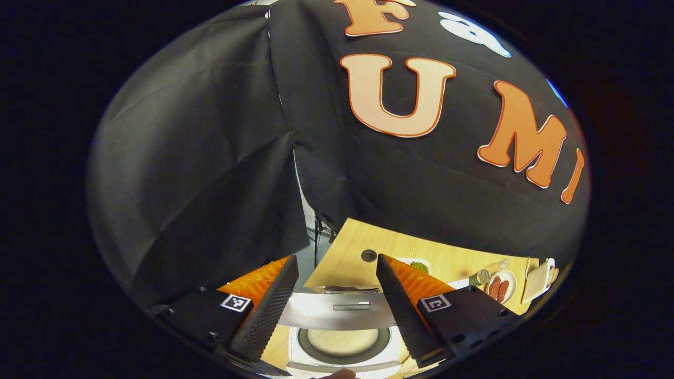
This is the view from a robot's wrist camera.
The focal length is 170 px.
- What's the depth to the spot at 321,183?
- The spot at 321,183 sits about 87.2 cm away.
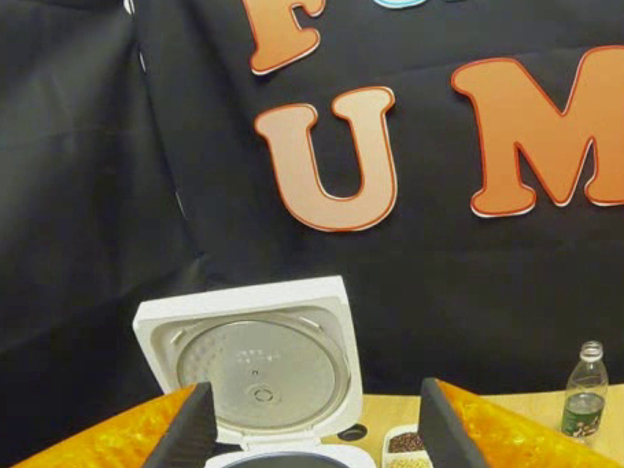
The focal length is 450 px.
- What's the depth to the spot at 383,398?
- The spot at 383,398 sits about 85.7 cm away.
